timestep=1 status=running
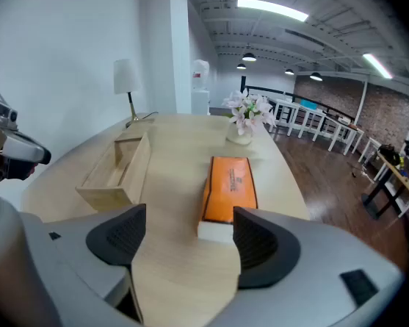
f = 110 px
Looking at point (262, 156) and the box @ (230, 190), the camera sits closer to the box @ (230, 190).
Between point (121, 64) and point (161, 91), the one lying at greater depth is point (161, 91).
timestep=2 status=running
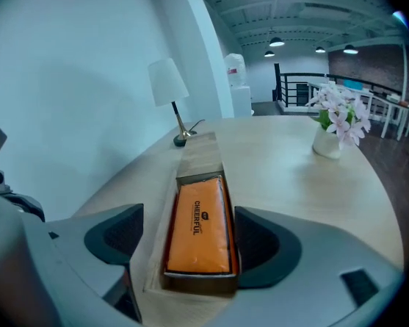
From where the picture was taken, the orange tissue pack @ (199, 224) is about 0.15m away.
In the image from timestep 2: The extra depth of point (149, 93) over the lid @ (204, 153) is 0.27m.
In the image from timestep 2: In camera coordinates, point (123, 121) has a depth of 0.46m.
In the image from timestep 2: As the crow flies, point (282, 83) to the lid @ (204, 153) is 4.28m.
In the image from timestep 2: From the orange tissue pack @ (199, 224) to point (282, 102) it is 4.16m.
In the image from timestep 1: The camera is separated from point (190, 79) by 1.28m.
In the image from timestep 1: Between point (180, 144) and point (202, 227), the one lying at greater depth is point (180, 144).
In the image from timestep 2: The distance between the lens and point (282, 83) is 2.68m.
